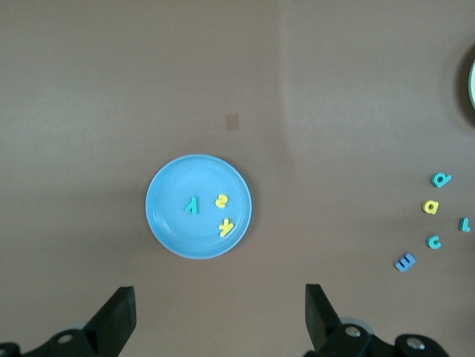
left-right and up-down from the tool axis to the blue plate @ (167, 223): left: 13.1 cm, down: 5.2 cm
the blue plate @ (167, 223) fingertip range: 41.3 cm
